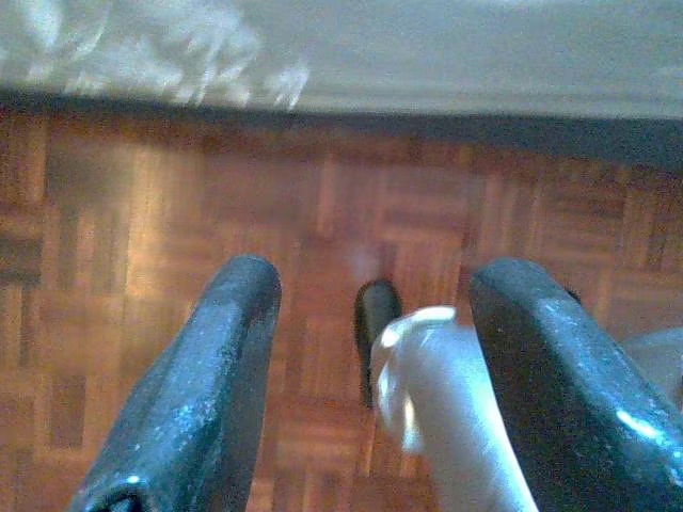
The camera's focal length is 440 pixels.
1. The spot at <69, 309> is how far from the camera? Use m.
Roughly 0.643 m
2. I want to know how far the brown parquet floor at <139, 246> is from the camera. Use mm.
Roughly 635 mm
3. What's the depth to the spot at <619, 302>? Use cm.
Roughly 68.5 cm
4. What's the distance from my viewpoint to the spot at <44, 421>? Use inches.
Roughly 26.1 in
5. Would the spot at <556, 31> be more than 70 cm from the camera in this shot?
No
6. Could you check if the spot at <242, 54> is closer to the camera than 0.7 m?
Yes
